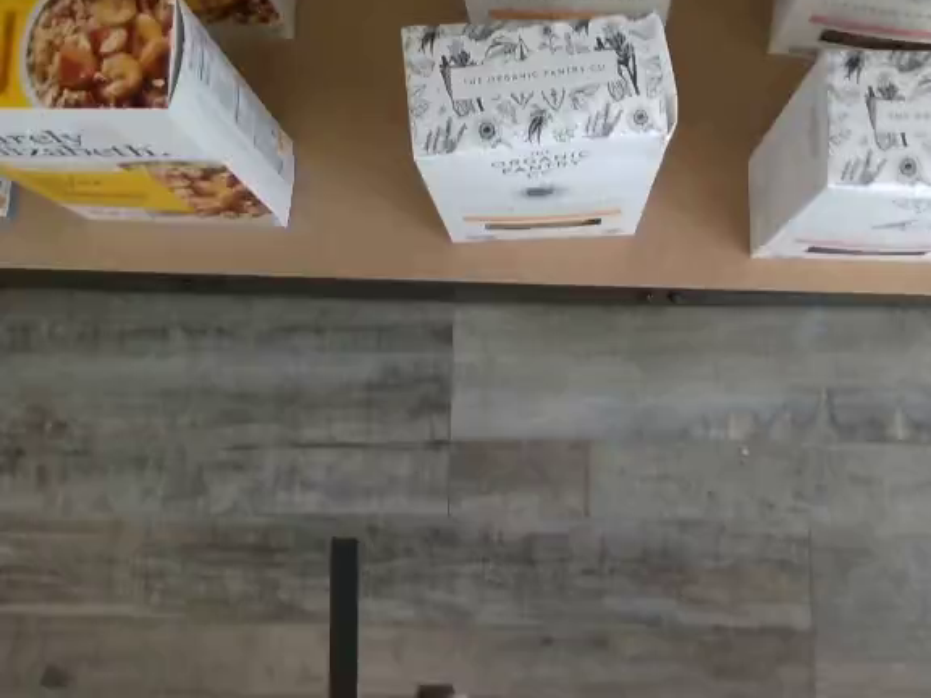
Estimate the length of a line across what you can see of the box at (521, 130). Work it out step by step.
Physical size ≈ 12.1 cm
Edges: (413, 137), (674, 122)
Apparent size = sqrt((674 - 413)^2 + (137 - 122)^2) = 261 px
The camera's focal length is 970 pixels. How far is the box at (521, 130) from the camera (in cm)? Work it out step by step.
Depth = focal length * physical size / apparent size = 970 * 12.1 / 261 = 45.0 cm
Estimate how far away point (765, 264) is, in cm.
62.1
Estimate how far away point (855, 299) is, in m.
0.684
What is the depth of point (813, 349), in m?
0.685
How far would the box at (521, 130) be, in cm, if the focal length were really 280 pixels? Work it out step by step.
Depth = focal length * physical size / apparent size = 280 * 12.1 / 261 = 13.0 cm
